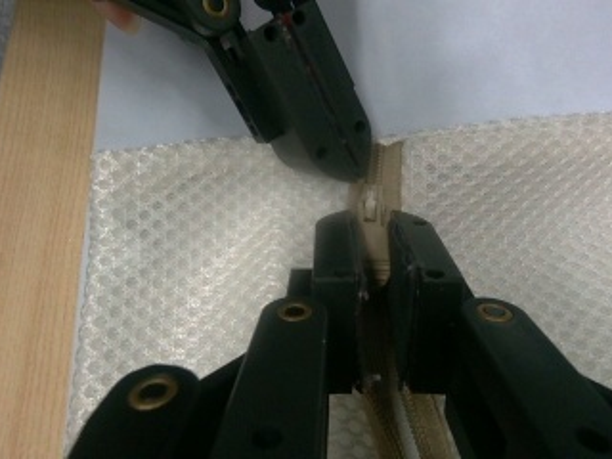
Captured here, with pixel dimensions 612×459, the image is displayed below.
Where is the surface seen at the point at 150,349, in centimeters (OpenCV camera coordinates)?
(-3.6, 2.8, 9.8)

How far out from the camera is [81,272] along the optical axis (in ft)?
0.451

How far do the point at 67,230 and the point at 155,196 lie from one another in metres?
0.048

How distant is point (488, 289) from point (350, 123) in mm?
52

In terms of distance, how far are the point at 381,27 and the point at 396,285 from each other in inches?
4.14

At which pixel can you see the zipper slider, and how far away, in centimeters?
(368,203), 10.1 centimeters

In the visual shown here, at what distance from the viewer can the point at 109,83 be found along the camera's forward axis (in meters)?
0.141

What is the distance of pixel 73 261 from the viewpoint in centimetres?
13.9

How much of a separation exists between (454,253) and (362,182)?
0.030 metres

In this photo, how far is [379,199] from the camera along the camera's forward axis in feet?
0.332

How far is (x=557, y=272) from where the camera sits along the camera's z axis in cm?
11.1

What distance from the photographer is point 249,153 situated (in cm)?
12.0

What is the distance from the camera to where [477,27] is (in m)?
0.144

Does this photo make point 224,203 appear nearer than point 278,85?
No

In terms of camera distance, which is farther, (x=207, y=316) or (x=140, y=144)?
(x=140, y=144)

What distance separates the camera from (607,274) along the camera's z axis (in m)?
0.110

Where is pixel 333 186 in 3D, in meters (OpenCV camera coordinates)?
(0.007, -0.011, 0.106)
